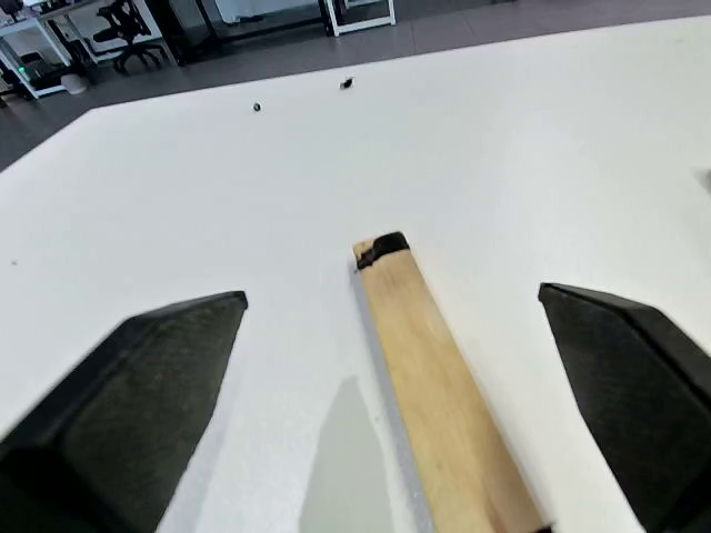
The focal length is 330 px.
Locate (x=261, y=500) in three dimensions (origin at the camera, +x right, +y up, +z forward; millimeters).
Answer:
(-37, -76, 118)

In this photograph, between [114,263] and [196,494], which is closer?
[196,494]

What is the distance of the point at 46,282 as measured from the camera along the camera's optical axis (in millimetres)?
225

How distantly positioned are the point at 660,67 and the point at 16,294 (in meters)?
0.51

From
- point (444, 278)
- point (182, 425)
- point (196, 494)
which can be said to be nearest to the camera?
point (182, 425)

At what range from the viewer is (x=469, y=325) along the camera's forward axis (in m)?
0.15

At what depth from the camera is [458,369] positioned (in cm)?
12.2

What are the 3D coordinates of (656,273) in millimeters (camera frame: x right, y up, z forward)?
(131, 5, 153)

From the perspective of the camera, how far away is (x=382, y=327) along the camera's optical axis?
0.14 metres

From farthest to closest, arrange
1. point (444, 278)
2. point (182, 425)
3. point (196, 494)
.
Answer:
point (444, 278)
point (196, 494)
point (182, 425)

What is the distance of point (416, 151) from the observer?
0.25m

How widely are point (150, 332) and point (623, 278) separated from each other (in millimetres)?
184

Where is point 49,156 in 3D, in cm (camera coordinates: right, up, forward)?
(-36.4, 14.6, 38.1)

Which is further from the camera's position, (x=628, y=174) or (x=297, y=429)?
(x=628, y=174)

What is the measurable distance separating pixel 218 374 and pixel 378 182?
0.18 metres

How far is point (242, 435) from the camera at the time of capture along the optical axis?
0.13 metres

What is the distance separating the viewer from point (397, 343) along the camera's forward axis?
0.441ft

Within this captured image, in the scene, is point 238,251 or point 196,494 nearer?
point 196,494

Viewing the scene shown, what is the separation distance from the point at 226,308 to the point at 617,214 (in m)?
0.20

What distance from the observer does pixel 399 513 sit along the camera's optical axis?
109 millimetres

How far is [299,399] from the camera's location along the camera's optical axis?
0.460 feet

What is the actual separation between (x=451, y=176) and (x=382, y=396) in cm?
15.7

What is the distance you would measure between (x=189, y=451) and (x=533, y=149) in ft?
0.83
